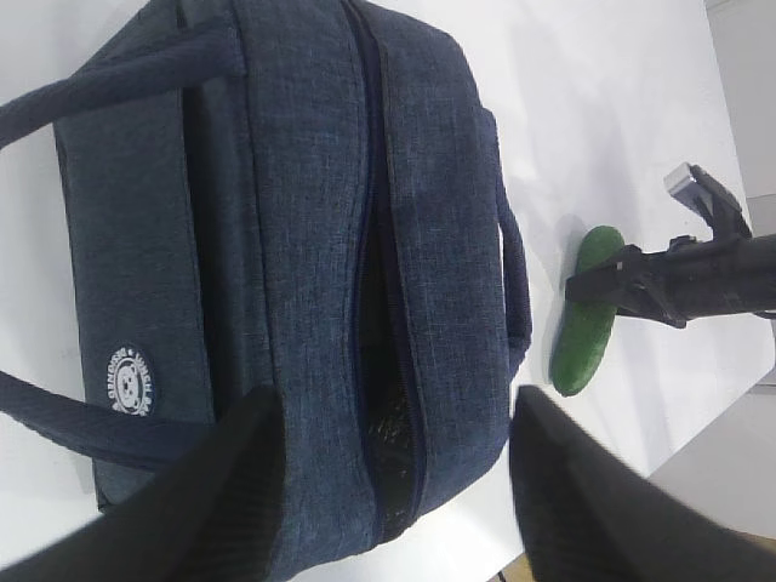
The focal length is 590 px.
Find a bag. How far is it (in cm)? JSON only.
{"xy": [286, 203], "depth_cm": 18.2}
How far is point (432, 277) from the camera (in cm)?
23.5
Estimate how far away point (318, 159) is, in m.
0.19
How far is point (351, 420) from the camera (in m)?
0.21
